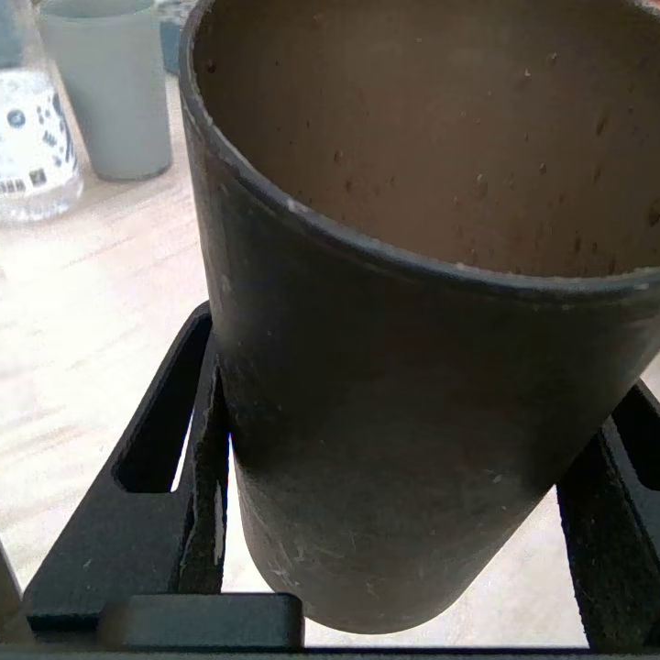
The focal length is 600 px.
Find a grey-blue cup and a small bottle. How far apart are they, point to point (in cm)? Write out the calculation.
Grey-blue cup: pixel (111, 87), depth ≈ 40.8 cm
Small bottle: pixel (1, 128), depth ≈ 37.4 cm
Offset in the image plane ≈ 6.9 cm
Depth offset = 40.8 - 37.4 = 3.4 cm
Total distance = sqrt(offset in the image plane^2 + depth offset^2) = sqrt(6.9^2 + 3.4^2) = 7.7 cm
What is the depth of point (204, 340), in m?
0.151
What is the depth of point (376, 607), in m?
0.158
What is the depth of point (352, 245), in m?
0.070
